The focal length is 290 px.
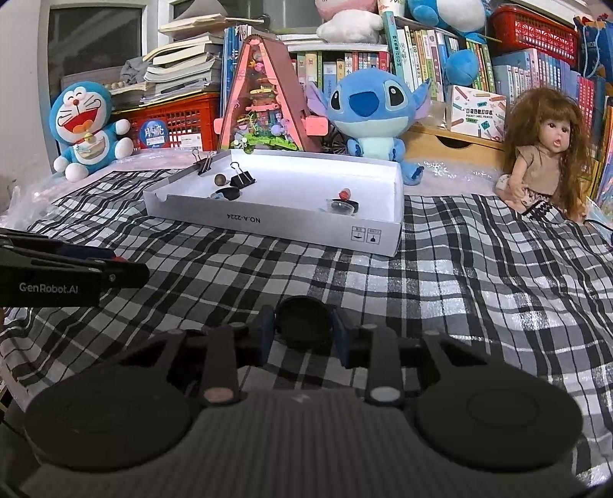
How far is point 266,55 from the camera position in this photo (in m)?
0.386

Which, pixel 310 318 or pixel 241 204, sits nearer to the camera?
pixel 310 318

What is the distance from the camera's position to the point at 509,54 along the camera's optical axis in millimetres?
387

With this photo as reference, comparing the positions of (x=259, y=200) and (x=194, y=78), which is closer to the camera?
(x=259, y=200)

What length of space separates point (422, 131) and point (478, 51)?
244 mm

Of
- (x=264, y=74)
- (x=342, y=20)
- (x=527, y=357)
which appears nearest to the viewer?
(x=527, y=357)

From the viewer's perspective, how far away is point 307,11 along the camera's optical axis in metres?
0.642

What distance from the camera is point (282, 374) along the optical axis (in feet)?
0.507

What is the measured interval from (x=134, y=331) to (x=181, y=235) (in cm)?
13.2

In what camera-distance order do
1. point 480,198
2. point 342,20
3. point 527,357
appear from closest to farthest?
point 527,357 < point 480,198 < point 342,20

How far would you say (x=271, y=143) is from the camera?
1.562 ft

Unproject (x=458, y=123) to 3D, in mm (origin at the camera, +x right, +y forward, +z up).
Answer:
(297, 456, 232)

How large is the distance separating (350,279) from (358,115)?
0.943 ft

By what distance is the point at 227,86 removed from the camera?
534 millimetres

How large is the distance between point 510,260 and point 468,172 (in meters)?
0.275

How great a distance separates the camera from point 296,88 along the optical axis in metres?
0.464

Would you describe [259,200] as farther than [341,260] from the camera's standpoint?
Yes

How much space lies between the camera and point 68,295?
105 millimetres

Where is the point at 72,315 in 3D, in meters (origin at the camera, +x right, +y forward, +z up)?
(-0.195, 0.178, -0.060)

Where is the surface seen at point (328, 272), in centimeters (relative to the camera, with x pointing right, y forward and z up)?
(2.1, 23.3, -2.3)

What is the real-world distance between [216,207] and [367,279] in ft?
0.546

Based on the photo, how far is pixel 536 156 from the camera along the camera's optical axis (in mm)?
346

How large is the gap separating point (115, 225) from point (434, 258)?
35.6 cm
